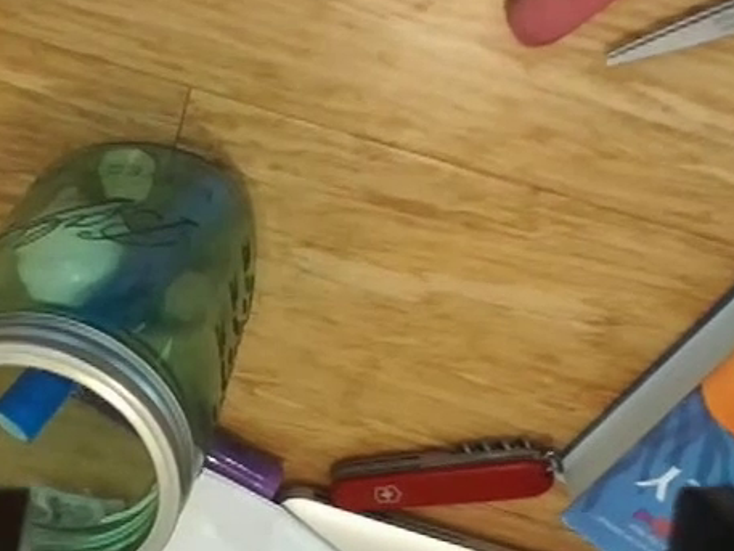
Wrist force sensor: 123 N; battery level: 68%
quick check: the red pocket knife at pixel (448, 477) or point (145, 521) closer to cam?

point (145, 521)

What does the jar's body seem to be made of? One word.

Glass

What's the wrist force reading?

The wrist force sensor reads 123 N.

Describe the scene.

A greenish glass jar with a metal rim lies on a wood-grain surface at the left, with a blue object visible through its opening. A red pocket knife with a white emblem is near the bottom, beside a blue and orange item at the right. At the top right, a pointed metal tip and a rounded pinkish-red object are partly in view.

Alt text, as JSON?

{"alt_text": "A tinted glass jar, a red pocket knife and other small items on a wooden surface"}

